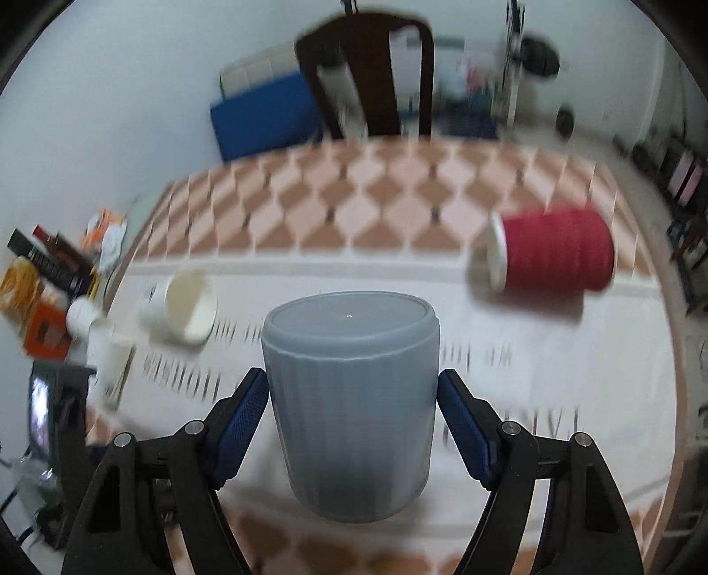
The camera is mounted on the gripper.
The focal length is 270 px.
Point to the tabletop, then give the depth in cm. (575, 354), 14.9 centimetres
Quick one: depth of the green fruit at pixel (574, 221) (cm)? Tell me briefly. I don't see a green fruit.
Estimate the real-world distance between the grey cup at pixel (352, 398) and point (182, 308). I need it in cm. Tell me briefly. About 21.9 centimetres apart.
